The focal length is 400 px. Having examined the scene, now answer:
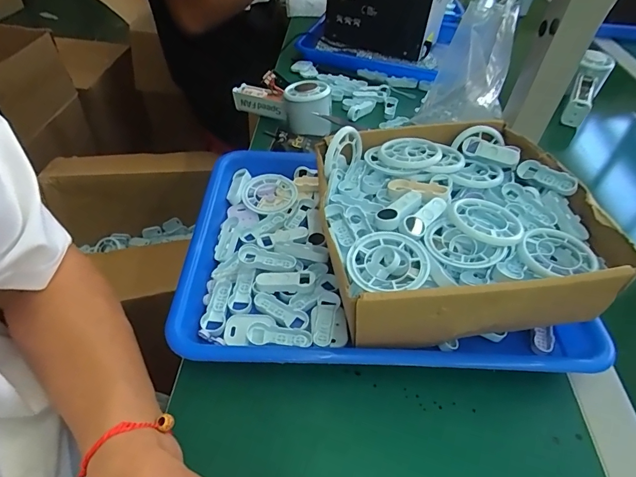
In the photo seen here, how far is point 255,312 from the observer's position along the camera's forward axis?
0.336 meters

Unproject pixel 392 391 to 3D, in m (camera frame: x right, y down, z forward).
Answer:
(0.055, 0.113, 0.300)

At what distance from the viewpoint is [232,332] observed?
326 millimetres

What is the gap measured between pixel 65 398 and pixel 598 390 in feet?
1.190

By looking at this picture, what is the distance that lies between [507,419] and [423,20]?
1.956ft

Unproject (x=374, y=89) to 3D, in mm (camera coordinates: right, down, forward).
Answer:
(85, -224, 612)

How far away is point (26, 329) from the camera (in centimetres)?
27.5

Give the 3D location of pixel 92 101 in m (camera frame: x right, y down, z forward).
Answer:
(-0.711, -0.431, 1.271)

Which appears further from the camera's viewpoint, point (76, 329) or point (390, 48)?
point (390, 48)

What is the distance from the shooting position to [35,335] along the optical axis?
0.893 feet

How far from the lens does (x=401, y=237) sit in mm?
306

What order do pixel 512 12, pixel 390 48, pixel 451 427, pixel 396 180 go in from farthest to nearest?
pixel 390 48 > pixel 512 12 > pixel 396 180 > pixel 451 427

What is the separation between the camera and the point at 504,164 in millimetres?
368

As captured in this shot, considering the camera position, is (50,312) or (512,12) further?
(512,12)

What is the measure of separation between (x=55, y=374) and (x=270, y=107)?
15.52 inches

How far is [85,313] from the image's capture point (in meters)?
0.278

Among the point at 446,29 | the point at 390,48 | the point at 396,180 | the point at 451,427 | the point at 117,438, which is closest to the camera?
the point at 117,438

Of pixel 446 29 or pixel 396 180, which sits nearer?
pixel 396 180

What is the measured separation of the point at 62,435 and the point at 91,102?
1258mm

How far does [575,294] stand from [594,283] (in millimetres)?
13

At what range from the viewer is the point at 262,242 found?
0.383 metres

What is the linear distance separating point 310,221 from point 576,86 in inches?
19.41

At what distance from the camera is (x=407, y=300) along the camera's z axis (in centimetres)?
26.2
